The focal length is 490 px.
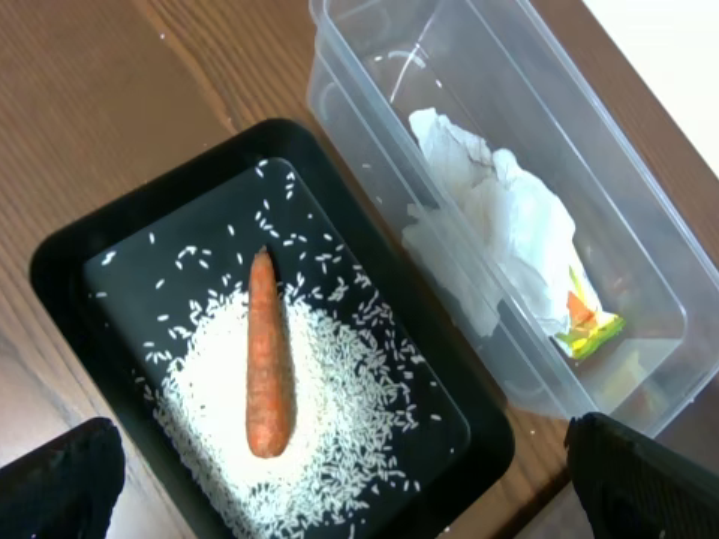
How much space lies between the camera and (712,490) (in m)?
0.063

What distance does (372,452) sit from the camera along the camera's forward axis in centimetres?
32.5

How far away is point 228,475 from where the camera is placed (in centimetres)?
29.8

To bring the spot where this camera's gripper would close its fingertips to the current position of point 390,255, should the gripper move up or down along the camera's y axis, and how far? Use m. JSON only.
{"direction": "up", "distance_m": 0.043}

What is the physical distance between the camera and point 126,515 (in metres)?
0.282

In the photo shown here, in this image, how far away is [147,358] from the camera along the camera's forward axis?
0.299 meters

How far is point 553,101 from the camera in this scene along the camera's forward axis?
1.083 ft

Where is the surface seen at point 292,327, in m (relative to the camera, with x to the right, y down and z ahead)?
(-0.045, 0.039, 0.326)

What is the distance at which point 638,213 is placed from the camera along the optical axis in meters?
0.325

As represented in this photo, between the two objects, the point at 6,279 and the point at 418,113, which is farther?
the point at 418,113

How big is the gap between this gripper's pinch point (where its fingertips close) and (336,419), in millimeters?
236

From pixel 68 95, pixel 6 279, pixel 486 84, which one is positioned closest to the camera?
pixel 6 279

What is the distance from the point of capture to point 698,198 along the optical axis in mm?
451

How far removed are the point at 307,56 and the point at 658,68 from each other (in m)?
0.321

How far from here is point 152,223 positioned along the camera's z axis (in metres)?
0.314

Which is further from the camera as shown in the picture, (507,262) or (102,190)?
(507,262)

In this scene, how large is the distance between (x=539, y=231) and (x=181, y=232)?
247mm

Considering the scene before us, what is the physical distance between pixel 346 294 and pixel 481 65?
0.195 meters

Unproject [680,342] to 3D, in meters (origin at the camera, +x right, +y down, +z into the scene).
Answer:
(0.214, 0.049, 0.331)

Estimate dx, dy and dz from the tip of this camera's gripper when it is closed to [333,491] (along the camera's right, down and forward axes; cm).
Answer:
(-1.3, 11.0, 21.8)

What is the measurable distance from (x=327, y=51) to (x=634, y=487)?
27.0 cm

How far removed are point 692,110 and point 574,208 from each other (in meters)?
0.195

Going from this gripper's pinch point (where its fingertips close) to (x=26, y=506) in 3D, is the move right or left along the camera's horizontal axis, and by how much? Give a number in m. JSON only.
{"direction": "left", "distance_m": 0.044}

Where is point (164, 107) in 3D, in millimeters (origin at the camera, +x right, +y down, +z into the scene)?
(-137, -114, 335)

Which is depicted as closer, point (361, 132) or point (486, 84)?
point (361, 132)

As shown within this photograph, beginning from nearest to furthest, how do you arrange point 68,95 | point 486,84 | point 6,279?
1. point 6,279
2. point 68,95
3. point 486,84

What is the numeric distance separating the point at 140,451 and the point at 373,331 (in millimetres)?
163
